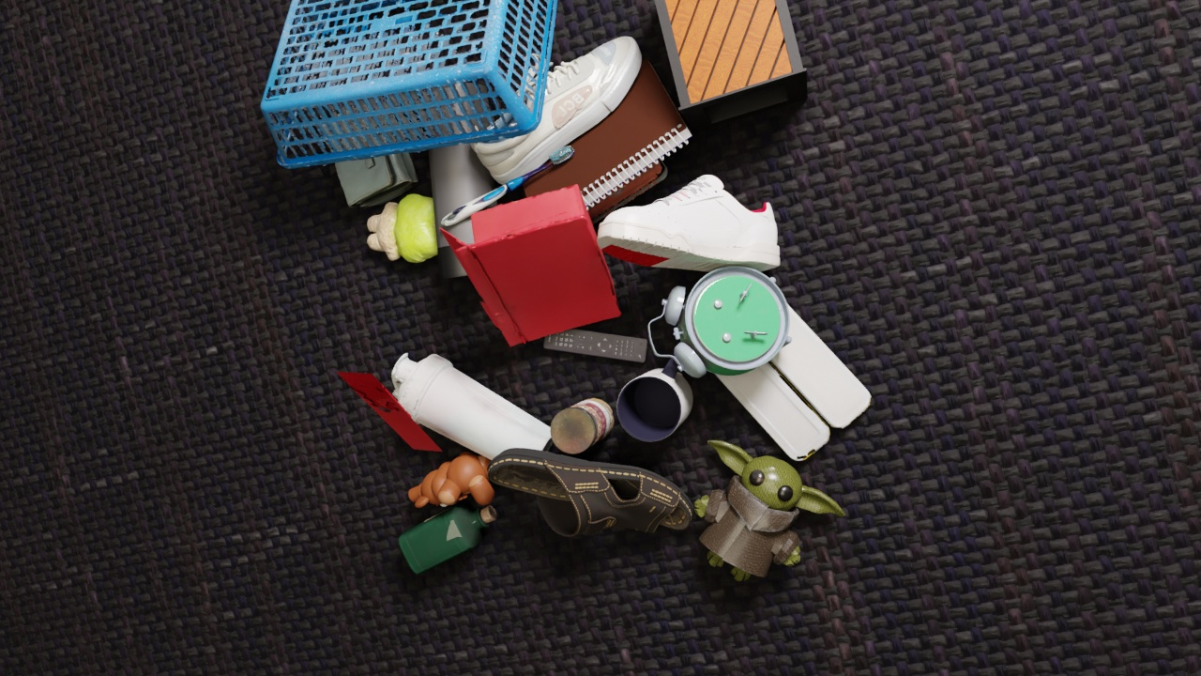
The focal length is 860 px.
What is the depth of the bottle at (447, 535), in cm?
115.9
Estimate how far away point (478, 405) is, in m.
1.080
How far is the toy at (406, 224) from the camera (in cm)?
115.8
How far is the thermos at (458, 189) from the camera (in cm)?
111.3
